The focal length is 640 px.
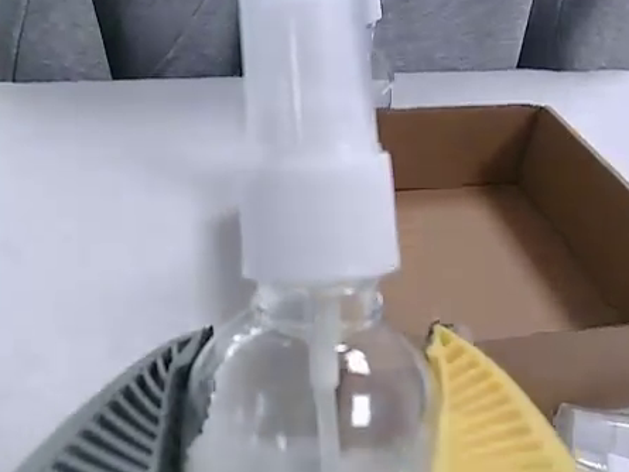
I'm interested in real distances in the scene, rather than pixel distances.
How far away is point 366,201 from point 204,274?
0.231m

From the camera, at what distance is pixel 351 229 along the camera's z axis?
12.9 cm

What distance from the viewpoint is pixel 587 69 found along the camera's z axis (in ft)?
1.965

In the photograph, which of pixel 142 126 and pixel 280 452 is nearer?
pixel 280 452

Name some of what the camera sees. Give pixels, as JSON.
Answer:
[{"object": "clear bottle", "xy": [310, 437]}]

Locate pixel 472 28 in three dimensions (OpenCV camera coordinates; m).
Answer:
(0.139, -0.183, 0.565)

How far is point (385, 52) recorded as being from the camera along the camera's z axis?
561mm

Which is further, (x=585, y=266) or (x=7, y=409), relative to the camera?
(x=585, y=266)

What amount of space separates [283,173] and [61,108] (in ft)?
1.382

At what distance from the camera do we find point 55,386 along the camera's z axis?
0.946ft

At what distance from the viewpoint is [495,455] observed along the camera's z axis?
0.118 metres

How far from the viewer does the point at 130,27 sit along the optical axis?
54.0 centimetres

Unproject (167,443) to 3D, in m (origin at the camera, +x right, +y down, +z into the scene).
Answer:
(-0.028, 0.040, 0.124)

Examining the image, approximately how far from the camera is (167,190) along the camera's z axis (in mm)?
409

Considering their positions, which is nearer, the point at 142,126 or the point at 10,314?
the point at 10,314

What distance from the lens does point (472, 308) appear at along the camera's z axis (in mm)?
341

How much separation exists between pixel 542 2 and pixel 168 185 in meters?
0.389

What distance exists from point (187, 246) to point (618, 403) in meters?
0.230
